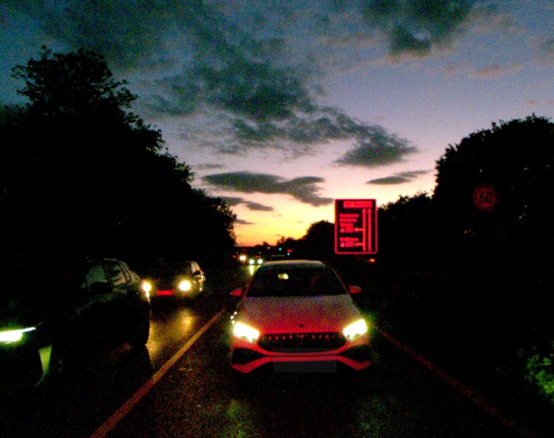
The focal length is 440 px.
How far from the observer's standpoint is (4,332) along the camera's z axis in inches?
172

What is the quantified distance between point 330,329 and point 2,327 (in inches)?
143

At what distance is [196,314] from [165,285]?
221 cm

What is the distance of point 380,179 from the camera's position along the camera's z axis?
86.1ft

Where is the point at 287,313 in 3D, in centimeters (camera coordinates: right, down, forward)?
(12, 124, 568)

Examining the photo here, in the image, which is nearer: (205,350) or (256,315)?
(256,315)

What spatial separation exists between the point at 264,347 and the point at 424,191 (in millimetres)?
56191

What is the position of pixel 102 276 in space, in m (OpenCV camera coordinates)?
(-2.69, 0.87, 6.59)

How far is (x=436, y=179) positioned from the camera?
140ft

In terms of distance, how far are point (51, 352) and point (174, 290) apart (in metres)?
9.67

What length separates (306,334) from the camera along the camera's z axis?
4996mm

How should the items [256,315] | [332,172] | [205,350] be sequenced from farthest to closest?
1. [332,172]
2. [205,350]
3. [256,315]

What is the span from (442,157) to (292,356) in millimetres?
39664

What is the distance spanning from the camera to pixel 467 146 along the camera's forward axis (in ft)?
127

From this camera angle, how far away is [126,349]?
22.0ft

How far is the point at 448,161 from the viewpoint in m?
40.2

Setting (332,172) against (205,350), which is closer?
(205,350)

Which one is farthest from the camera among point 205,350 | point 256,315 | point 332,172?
point 332,172

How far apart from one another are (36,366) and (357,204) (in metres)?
23.5

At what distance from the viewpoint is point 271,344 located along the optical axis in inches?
192

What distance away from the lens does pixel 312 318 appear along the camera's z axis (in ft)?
17.9

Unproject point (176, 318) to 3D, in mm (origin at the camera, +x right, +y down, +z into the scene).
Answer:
(-2795, 2740, 11837)
